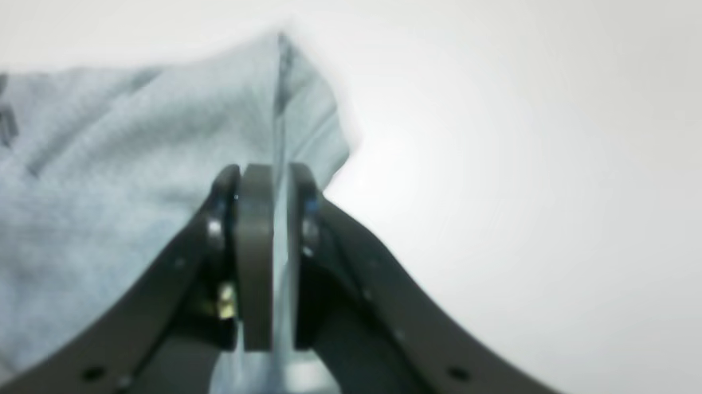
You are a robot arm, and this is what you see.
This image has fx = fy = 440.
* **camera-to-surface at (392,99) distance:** 20.8 cm
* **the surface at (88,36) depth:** 22.3 cm
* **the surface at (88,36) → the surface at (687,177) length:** 28.8 cm
